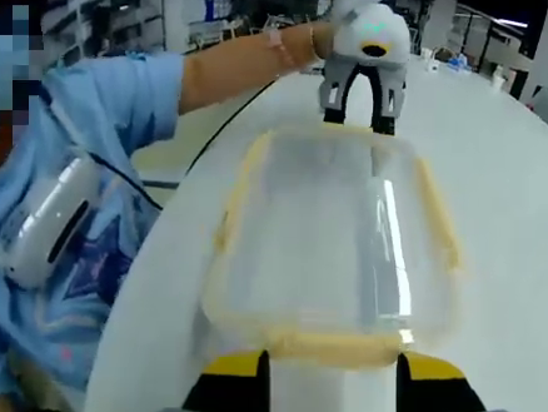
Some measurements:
What's the camera's distance to the spot at pixel (x=313, y=138)? Roughly is fine.
Answer: Approximately 27cm.
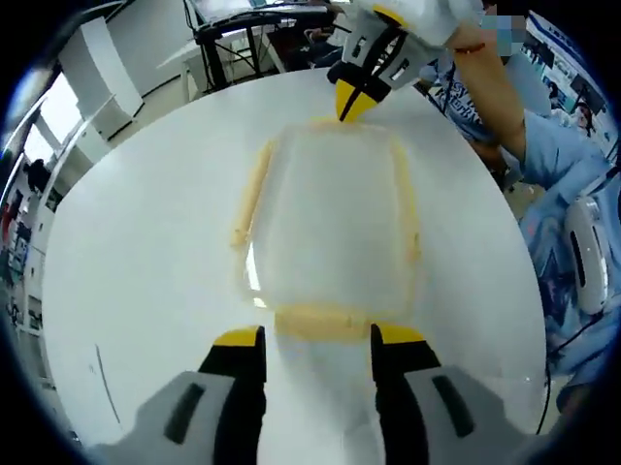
What's the camera's distance to the spot at pixel (x=412, y=162)? Roughly is fine.
Answer: Approximately 19cm.
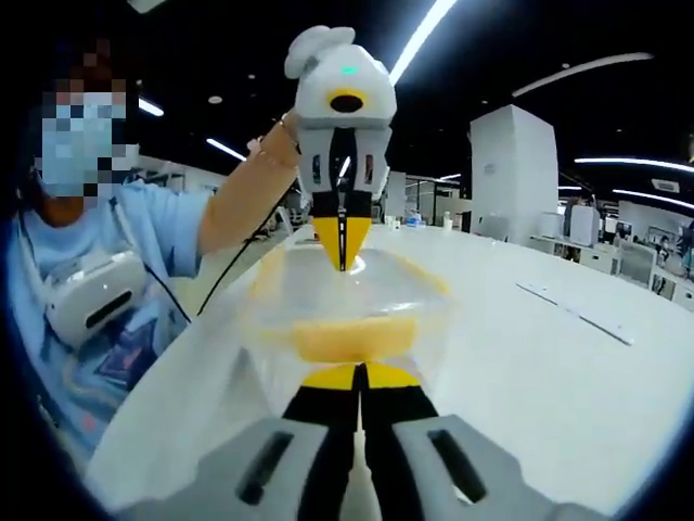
What's the camera's distance to the spot at pixel (x=480, y=396)? Roughly is fine.
Answer: Approximately 14cm.
